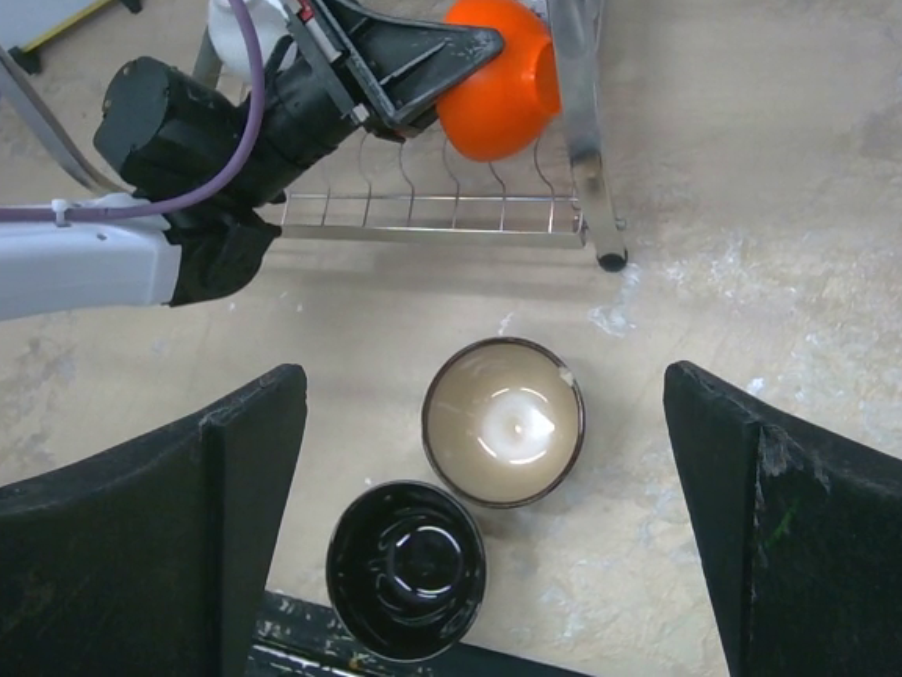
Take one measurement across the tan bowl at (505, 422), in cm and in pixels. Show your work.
Physical span: about 11.2 cm
Edges: (444, 482), (562, 363)
Span in the image = sqrt((562 - 444)^2 + (482 - 363)^2) = 168 px
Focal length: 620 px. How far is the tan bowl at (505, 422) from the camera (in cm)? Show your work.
Distance from the camera = focal length * physical span / span in the image = 620 * 11.2 / 168 = 41.3 cm
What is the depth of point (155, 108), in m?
0.34
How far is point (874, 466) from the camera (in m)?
0.08
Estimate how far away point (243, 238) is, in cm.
41.3
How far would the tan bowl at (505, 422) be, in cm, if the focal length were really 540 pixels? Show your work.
Distance from the camera = focal length * physical span / span in the image = 540 * 11.2 / 168 = 36.0 cm
